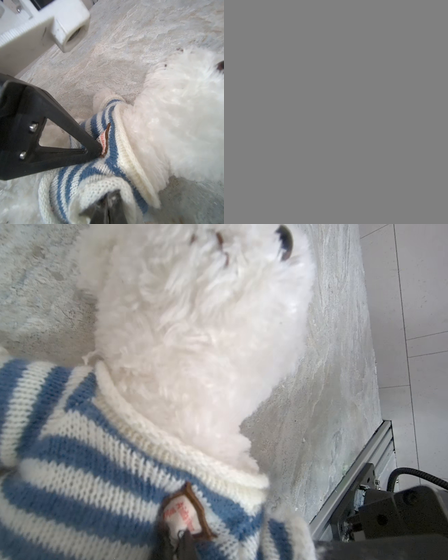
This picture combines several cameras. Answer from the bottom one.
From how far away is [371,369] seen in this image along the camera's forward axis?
0.599m

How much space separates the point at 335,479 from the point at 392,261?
1.603 ft

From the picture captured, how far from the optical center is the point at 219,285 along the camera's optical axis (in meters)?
0.085

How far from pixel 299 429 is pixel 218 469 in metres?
0.258

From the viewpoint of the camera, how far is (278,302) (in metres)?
0.101

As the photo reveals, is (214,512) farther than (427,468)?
No

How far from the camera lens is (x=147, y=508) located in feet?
0.238

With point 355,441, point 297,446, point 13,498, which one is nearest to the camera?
point 13,498

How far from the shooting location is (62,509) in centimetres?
6.1

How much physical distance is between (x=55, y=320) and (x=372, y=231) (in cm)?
72.0

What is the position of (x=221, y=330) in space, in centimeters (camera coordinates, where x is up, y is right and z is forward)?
(2.1, -0.2, 8.6)

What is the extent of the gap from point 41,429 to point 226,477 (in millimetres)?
70

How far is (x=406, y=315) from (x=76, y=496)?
74.2 centimetres

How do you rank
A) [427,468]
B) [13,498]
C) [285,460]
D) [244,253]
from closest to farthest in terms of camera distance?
[13,498], [244,253], [285,460], [427,468]

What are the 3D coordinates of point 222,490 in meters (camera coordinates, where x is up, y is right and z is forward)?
(-0.035, -0.001, 0.087)

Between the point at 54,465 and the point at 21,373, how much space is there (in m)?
0.036

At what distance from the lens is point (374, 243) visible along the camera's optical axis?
2.074 feet

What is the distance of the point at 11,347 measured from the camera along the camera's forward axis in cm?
9.8

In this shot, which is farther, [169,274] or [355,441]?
[355,441]

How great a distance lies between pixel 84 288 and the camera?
5.10 inches

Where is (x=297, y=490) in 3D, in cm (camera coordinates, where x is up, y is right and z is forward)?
(-11.8, 8.9, 31.0)

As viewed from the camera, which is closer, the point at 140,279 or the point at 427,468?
the point at 140,279

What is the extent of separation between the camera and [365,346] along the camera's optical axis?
1.907ft
